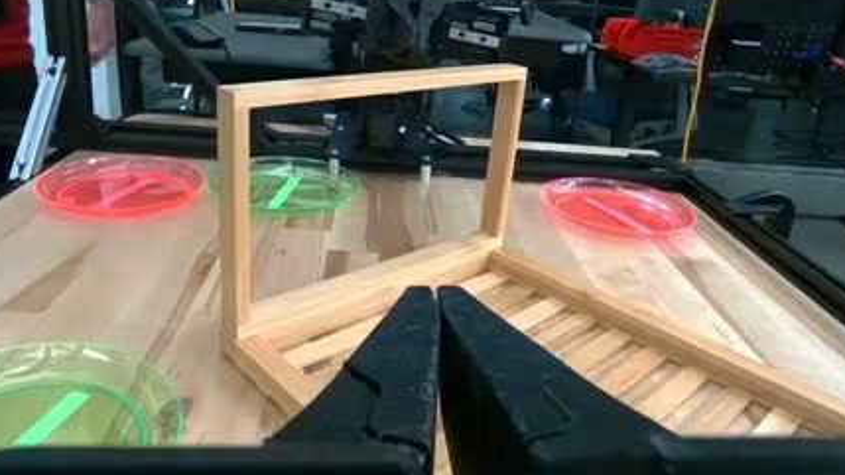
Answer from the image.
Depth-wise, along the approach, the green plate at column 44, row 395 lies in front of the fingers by 20 centimetres.
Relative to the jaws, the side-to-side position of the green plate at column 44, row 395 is 20 centimetres to the left.
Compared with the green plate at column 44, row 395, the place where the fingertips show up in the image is higher.
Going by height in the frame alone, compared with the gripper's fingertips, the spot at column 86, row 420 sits lower.
